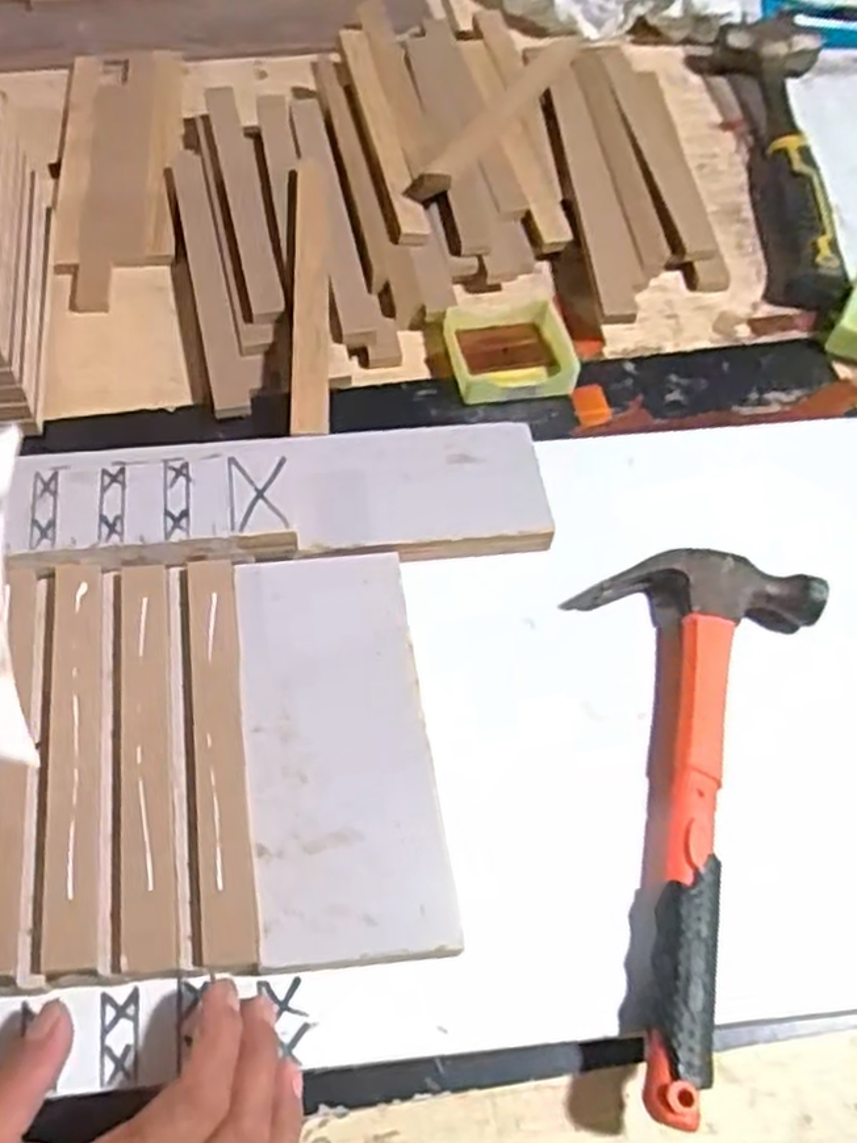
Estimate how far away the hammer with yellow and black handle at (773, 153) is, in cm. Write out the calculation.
Edge pixels: (746, 24), (834, 315)
True size: about 21.2 cm
Apparent size = sqrt((834 - 746)^2 + (315 - 24)^2) = 304 px
Focal length: about 900 px
Depth = focal length * true size / apparent size = 900 * 21.2 / 304 = 62.8 cm
